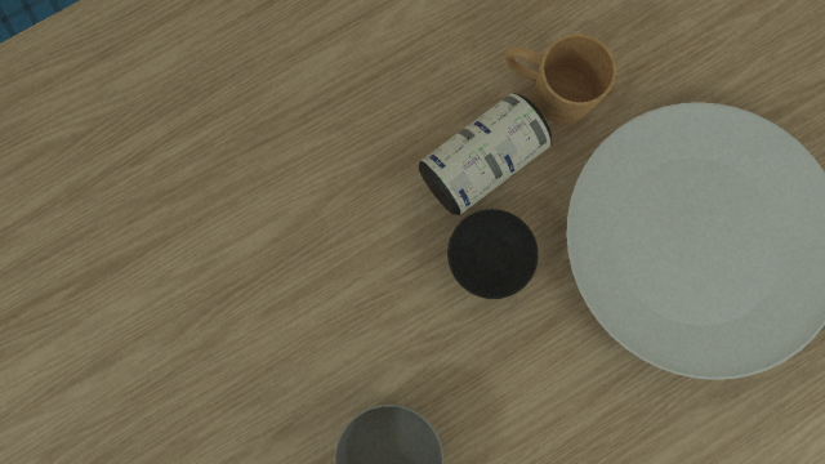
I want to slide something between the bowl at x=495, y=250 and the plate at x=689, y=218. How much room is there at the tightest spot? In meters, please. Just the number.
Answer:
0.031
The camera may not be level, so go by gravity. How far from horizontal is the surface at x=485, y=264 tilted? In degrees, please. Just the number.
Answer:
0
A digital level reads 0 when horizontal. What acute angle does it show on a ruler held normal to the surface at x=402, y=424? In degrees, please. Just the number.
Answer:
90
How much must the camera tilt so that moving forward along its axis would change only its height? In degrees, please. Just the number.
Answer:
9
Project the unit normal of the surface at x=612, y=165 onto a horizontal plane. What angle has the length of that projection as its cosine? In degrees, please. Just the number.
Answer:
66
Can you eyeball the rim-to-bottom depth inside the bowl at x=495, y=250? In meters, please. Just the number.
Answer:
0.029
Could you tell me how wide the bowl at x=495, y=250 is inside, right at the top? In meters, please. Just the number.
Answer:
0.086
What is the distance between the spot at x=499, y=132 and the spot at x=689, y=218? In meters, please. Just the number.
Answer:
0.222
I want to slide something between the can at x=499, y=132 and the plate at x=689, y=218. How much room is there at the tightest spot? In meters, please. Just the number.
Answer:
0.040
